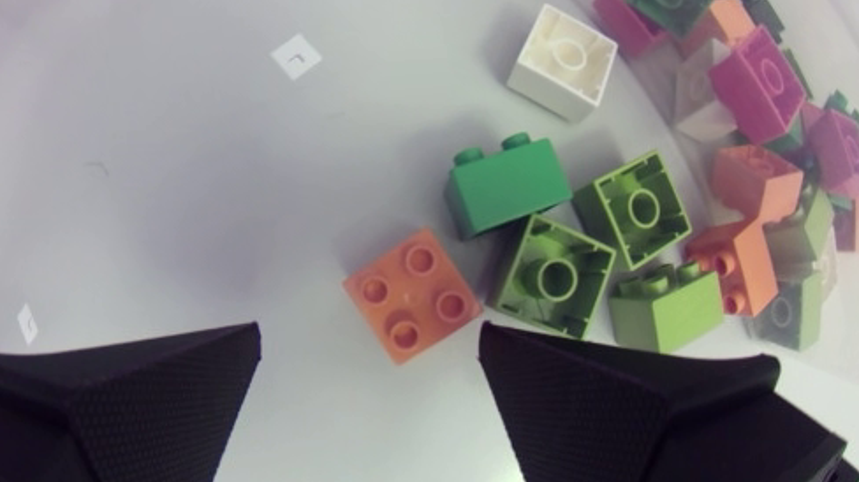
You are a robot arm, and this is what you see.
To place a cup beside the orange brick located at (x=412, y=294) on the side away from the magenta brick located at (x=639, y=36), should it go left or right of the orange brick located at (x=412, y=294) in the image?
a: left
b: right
a
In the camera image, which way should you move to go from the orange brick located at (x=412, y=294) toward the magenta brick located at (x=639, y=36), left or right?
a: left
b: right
b
